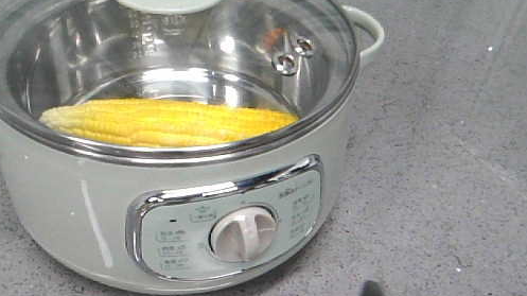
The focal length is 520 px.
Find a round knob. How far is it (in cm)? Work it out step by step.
Pixel: (241, 237)
Edges: (211, 246), (275, 225)
Size in pixels = √((275 − 211)² + (246 − 225)²) = 67 px
Physical size ≈ 3.9 cm
Distance from the camera = focal length × physical size ÷ size in pixels = 520 × 3.9 ÷ 67 = 30.3 cm
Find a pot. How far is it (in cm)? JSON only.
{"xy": [165, 221], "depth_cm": 27.5}
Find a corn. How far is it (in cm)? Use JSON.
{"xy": [125, 121], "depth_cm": 34.1}
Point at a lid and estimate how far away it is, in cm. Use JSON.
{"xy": [44, 51], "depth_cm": 35.8}
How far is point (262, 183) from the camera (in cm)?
27.5
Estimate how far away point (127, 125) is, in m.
0.340
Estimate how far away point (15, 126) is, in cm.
26.7
